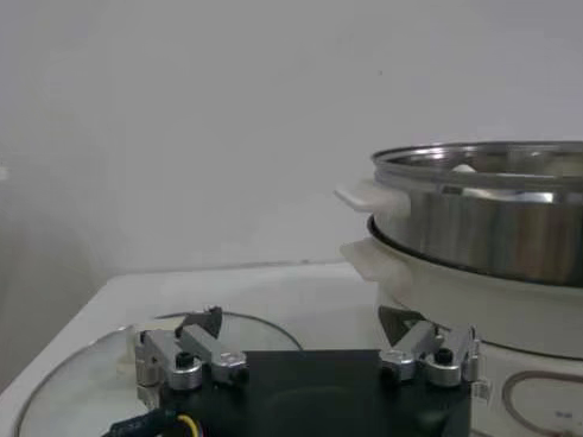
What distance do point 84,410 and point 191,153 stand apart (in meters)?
0.408

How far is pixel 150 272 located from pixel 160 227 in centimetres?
8.6

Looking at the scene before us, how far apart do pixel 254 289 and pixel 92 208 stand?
31.5 cm

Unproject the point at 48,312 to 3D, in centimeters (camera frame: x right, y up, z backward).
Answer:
(-44.8, -17.3, -69.8)

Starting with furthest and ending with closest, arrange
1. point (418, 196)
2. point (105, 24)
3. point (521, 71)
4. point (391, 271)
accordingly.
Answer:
point (521, 71) > point (105, 24) > point (391, 271) > point (418, 196)

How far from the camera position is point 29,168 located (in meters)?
0.632

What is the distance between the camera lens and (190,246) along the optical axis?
0.686 metres

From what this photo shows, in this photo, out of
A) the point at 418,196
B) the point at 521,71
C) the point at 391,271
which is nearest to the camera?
the point at 418,196

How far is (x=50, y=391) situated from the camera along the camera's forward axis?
0.388 m

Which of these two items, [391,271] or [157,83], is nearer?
[391,271]

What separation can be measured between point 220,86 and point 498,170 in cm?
42.2

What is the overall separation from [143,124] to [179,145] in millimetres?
67

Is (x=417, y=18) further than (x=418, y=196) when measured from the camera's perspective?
Yes

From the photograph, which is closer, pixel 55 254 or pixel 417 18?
pixel 417 18

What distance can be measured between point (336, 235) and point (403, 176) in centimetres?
38.5

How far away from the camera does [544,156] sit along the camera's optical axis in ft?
1.533

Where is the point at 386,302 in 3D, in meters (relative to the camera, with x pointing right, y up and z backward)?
(0.093, -0.082, -0.385)

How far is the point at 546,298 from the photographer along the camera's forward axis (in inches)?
10.40

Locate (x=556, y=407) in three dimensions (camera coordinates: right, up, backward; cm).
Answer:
(18.8, -13.5, -27.8)

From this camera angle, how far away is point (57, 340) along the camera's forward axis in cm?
48.3

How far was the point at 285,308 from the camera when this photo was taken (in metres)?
0.546

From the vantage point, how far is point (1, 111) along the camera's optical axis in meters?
0.606

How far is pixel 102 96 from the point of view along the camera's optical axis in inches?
24.14
